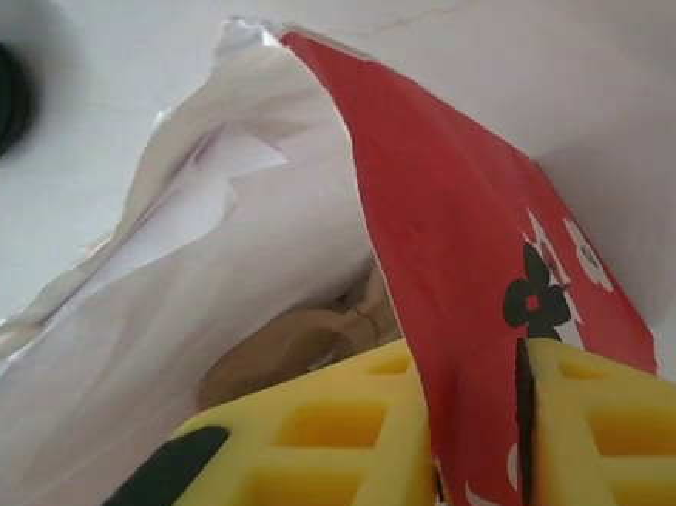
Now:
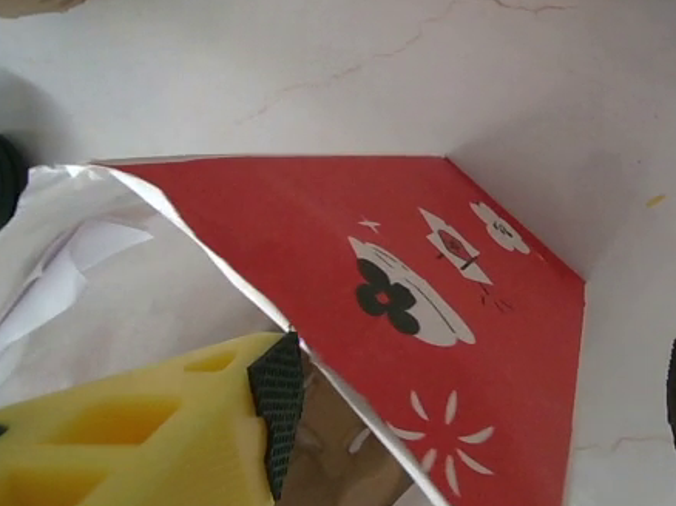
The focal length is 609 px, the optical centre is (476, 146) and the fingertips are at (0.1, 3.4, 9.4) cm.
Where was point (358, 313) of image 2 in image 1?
[497, 319]
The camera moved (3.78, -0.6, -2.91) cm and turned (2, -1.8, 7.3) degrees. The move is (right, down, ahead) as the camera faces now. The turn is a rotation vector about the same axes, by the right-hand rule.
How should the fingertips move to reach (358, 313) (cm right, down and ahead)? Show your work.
In image 1: (497, 319)
Lens distortion: small
With the camera's turn undone = (497, 319) rotated by (-2, 1.8, -7.3) degrees = (540, 337)
Parallax in x = 540 - 358 = 182 px
Pixels from centre = 540 - 476 = 64 px
Depth = (focal length * move right - pixels from centre * move ahead) / parallax = (609 * 3.78 - 64 * (-2.91)) / 182 = (2302.02 - (-186.24)) / 182 = 2488.26 / 182 = 13.7 cm
Right of the camera = (x - centre x) * depth / focal length = (358 - 476) * 13.7 / 609 = -2.7 cm
Down from the camera = (y - centre y) * depth / focal length = (313 - 146) * 13.7 / 609 = 3.8 cm
Offset = (right, down, depth) - fingertips = (-2.7, 3.8, 13.7) - (0.1, 3.4, 9.4) = (-2.8, 0.4, 4.3) cm
Would closing now pinch that exact spot? no
